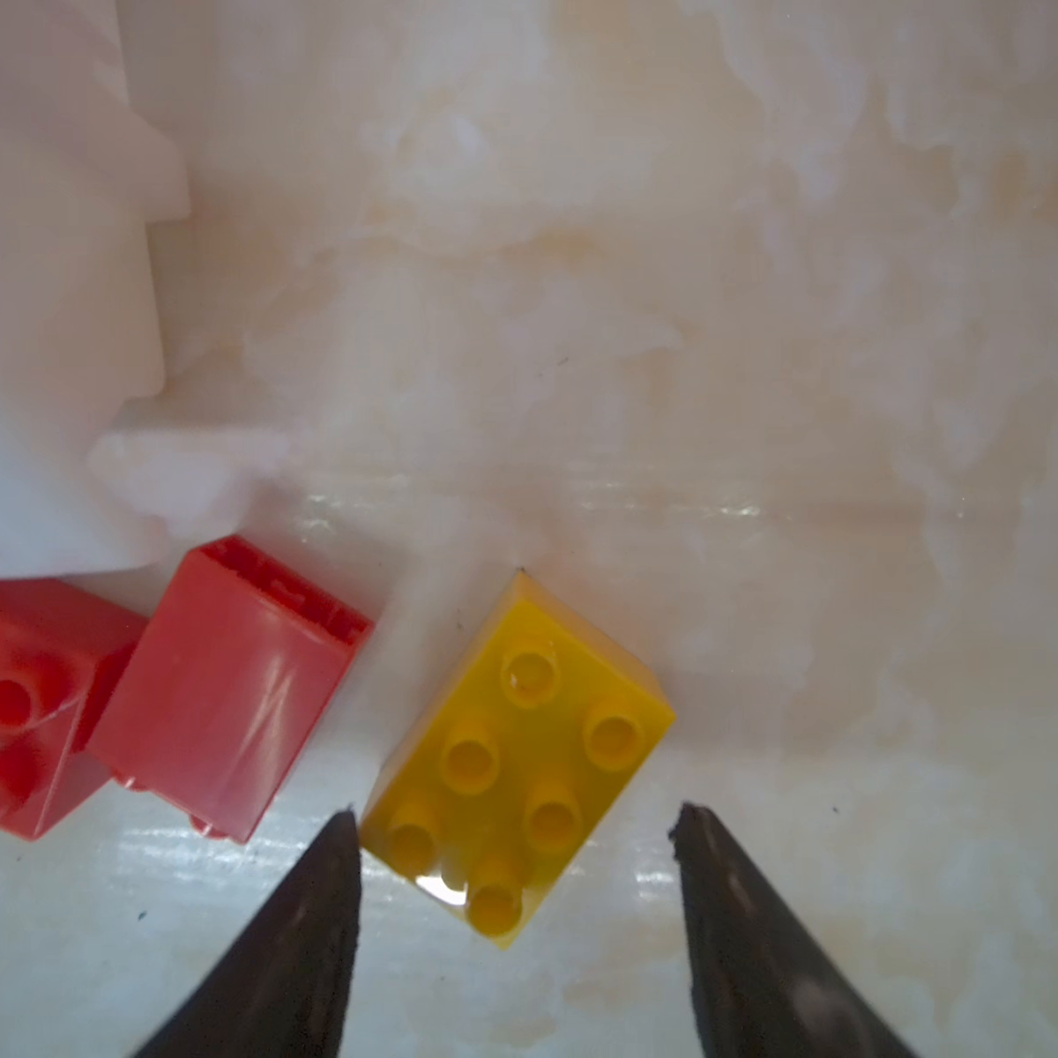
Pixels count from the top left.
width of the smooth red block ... 0.031 m
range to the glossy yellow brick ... 0.096 m
